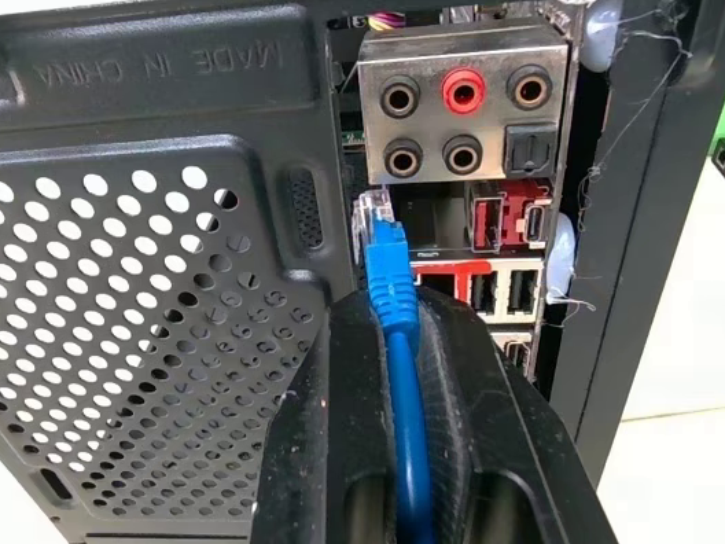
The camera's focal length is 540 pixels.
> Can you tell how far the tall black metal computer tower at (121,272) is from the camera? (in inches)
Approx. 4.8 inches.
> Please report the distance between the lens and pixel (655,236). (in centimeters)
Approx. 11.7 centimeters.
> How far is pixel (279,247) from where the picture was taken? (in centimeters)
Approx. 11.8 centimeters.
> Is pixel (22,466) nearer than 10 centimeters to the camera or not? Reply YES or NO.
NO.
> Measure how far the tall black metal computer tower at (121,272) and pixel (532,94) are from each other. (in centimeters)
Approx. 9.5 centimeters.
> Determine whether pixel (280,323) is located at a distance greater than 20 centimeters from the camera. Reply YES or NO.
NO.
